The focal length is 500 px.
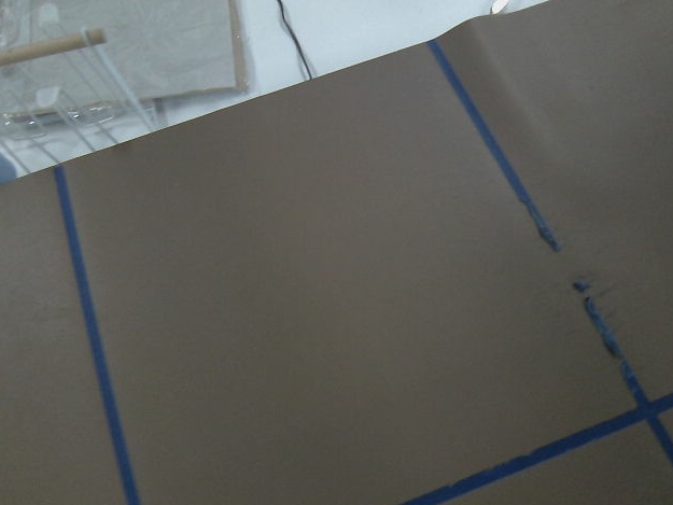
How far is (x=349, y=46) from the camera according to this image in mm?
661

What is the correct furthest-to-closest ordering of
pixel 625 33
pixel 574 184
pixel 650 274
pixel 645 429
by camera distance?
pixel 625 33 > pixel 574 184 > pixel 650 274 > pixel 645 429

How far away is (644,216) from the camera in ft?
1.463

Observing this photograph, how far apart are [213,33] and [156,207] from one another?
1.061ft

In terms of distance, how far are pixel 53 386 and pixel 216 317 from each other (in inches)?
5.71

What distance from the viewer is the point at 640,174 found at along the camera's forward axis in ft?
1.512

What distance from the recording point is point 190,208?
46.6cm

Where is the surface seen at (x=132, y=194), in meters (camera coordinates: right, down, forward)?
(-0.192, -0.055, 0.473)

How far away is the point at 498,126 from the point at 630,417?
10.92 inches

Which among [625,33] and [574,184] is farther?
[625,33]

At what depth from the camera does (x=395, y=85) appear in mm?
506

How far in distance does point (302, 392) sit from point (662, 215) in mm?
352

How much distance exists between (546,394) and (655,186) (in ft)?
0.724

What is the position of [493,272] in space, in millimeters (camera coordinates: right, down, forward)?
(136, 18, 433)

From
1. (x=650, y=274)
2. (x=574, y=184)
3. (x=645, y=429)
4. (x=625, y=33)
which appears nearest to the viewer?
(x=645, y=429)

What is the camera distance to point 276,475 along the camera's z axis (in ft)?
1.259

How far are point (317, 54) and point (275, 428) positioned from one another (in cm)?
48.0

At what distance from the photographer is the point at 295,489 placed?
380 mm

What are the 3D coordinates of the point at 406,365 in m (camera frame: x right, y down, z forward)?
(0.057, 0.092, 0.408)

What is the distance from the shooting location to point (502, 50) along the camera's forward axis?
0.516 m

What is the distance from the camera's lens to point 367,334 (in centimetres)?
41.8

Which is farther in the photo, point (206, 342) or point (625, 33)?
point (625, 33)

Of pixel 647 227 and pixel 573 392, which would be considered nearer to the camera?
pixel 573 392
